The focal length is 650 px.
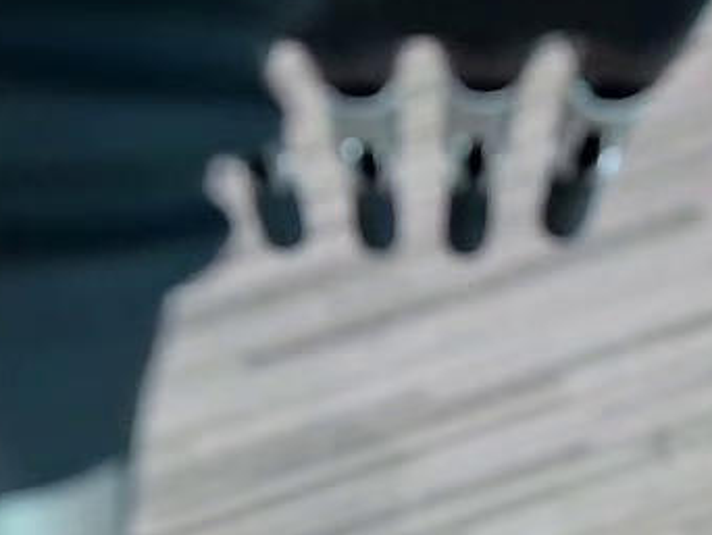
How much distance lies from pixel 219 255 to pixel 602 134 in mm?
67

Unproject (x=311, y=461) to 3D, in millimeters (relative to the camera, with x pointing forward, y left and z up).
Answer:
(611, 42, -183)

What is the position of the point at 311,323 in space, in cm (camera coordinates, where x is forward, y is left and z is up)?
(67.6, 4.5, -5.8)

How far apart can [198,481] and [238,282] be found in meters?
0.208

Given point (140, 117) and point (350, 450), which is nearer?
point (140, 117)

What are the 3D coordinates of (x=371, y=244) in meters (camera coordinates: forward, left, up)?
(0.144, -0.004, 0.005)

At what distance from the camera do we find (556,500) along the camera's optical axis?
0.552 meters

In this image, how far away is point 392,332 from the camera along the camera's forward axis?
65.6cm

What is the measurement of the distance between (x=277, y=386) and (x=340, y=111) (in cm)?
55.7

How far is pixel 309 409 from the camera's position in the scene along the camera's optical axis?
635 mm

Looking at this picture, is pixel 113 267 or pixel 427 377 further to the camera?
pixel 427 377

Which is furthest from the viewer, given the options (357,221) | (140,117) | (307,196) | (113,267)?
(307,196)

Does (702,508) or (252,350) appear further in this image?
(252,350)

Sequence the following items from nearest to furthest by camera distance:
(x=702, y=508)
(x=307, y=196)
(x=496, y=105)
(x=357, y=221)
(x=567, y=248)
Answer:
(x=496, y=105) → (x=357, y=221) → (x=702, y=508) → (x=567, y=248) → (x=307, y=196)

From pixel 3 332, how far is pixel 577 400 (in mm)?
568

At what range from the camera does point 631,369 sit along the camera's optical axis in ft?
1.946

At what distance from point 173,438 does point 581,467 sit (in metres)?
0.389

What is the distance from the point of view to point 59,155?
86mm

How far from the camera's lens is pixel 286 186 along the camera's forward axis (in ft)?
0.464

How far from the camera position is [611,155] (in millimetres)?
115

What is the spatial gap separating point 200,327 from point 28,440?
624 mm

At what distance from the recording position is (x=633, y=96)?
4.02 inches

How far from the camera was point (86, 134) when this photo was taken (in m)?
0.079
